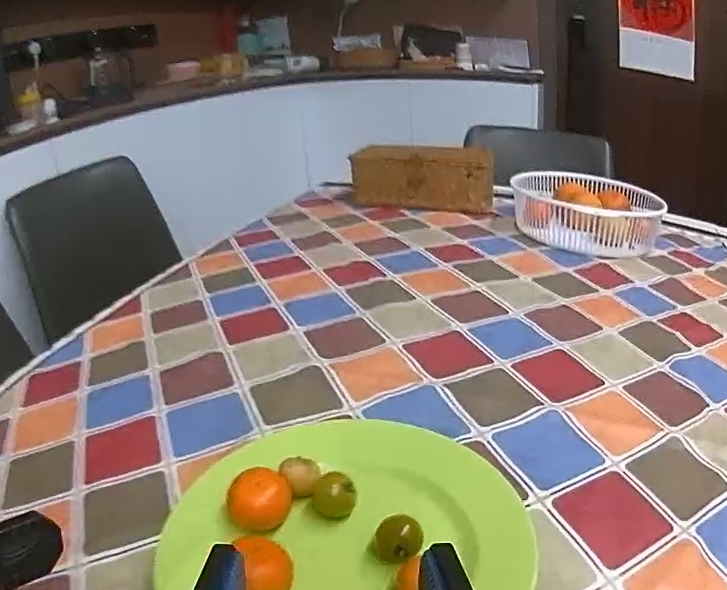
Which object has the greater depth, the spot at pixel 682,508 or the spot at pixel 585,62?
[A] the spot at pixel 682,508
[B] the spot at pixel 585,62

[B] the spot at pixel 585,62

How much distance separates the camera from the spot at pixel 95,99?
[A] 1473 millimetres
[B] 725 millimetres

[A] 1473 millimetres

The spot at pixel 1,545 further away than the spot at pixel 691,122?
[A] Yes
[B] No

[B] No

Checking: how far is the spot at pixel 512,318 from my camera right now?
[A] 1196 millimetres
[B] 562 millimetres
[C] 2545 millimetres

[B] 562 millimetres

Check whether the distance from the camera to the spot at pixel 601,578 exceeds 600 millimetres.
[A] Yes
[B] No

[B] No

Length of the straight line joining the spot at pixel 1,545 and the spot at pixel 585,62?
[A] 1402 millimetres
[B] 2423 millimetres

[B] 2423 millimetres

